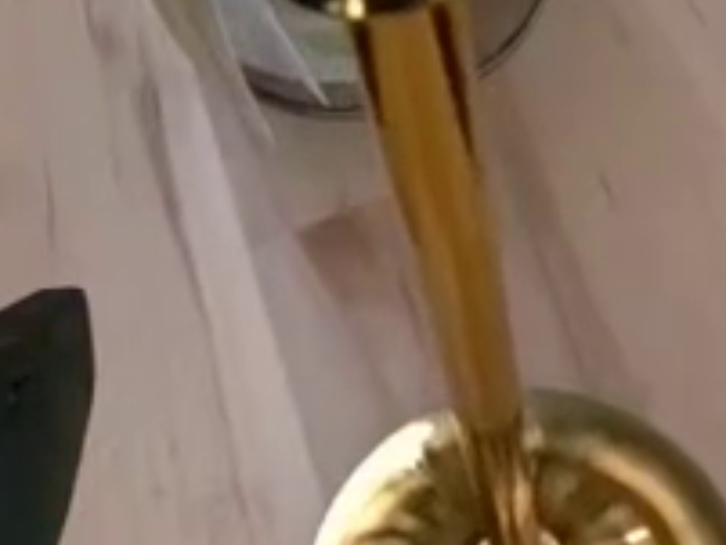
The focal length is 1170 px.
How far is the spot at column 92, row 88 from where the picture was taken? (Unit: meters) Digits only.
0.239
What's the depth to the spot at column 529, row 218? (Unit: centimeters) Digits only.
20.9
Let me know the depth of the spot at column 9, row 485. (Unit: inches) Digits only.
3.6
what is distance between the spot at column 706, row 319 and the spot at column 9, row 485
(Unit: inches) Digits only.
5.3
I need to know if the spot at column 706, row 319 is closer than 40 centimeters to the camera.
yes
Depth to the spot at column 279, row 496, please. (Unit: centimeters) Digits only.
19.7
